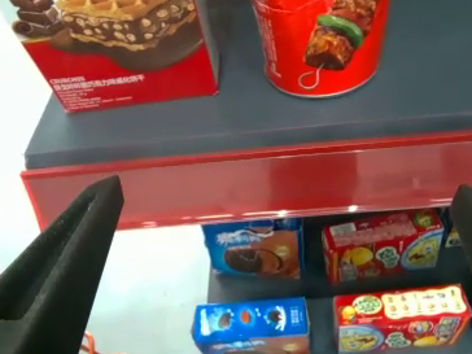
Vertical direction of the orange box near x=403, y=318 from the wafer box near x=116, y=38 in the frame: down
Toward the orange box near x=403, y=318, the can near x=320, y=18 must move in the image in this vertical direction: down.
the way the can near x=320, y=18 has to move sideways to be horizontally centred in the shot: left.
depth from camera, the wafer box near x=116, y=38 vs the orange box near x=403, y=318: closer
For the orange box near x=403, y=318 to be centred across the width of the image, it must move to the left.
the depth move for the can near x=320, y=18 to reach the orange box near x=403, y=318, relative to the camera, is farther
